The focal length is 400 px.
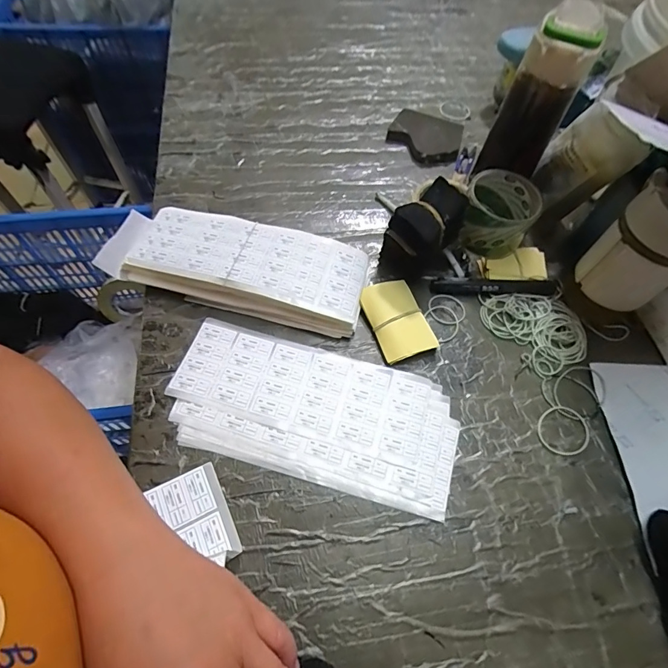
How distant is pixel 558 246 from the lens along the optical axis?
1.773 feet

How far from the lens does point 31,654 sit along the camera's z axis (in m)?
0.193

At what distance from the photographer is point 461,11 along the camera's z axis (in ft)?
2.599

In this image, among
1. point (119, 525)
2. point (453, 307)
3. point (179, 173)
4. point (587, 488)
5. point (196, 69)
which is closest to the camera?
point (119, 525)

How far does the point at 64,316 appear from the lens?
2.927 feet

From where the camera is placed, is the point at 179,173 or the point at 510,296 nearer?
the point at 510,296

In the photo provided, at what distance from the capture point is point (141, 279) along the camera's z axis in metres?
0.445

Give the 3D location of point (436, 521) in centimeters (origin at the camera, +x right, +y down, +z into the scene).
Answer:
(9.2, 16.8, 35.9)

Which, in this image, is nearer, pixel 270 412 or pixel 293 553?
pixel 293 553

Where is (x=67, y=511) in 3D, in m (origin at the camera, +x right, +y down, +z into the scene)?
(-0.165, 0.110, 0.248)

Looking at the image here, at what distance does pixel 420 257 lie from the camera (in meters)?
0.451

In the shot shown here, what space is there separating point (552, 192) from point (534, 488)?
348 mm

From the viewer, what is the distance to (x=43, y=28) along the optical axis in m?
0.952

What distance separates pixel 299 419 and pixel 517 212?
362 millimetres

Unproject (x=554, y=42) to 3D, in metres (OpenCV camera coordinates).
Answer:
(0.207, -0.275, 0.378)

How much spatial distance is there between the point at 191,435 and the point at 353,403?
6.28 inches

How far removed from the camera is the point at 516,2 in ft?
2.647

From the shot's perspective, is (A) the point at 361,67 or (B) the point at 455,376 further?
(A) the point at 361,67

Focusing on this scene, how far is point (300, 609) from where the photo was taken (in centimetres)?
32.2

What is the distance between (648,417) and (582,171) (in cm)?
27.5

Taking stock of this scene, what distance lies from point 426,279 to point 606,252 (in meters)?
0.182

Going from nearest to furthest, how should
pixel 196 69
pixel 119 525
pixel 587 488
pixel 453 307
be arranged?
pixel 119 525, pixel 587 488, pixel 453 307, pixel 196 69

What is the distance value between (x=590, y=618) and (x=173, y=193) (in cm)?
62.3
